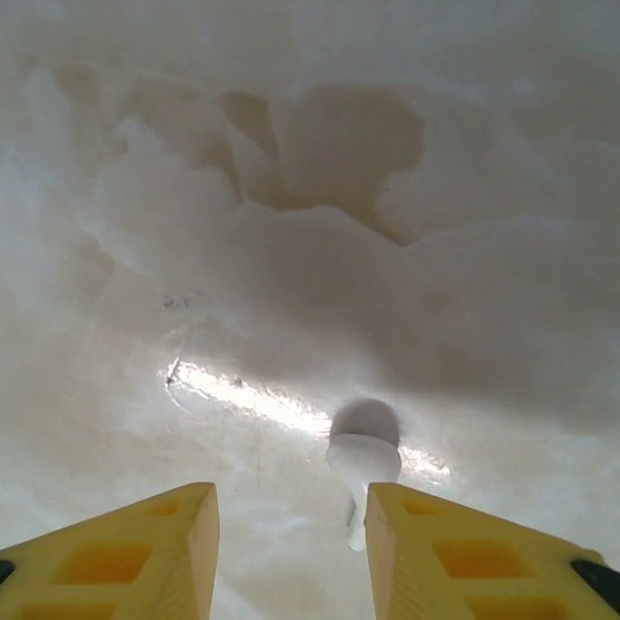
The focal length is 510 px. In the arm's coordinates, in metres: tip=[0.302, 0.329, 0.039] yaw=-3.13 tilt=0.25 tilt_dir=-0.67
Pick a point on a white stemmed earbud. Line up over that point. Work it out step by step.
White stemmed earbud: at (363, 469)
Going straight down, the gripper lands at: (315, 430)
Gap right in the image ≈ 0.012 m
Gap up in the image ≈ -0.006 m
Image right, in the arm's axes = (cos(yaw), sin(yaw)) = (cos(-3.13), sin(-3.13)) = (-1.000, -0.012)
Image up, in the arm's axes = (-sin(yaw), cos(yaw)) = (0.012, -1.000)
Move = gap right · image right + gap up · image up = 0.012 · (-1.000, -0.012) + (-0.006) · (0.012, -1.000) = (-0.012, 0.006) m
Target = tip + move = (0.302, 0.329) + (-0.012, 0.006) = (0.290, 0.335) m
Length of the move = √((-0.012)² + 0.006²) = 0.013 m
Lined up already (within 0.02 m)? 0.013 < 0.02, so yes
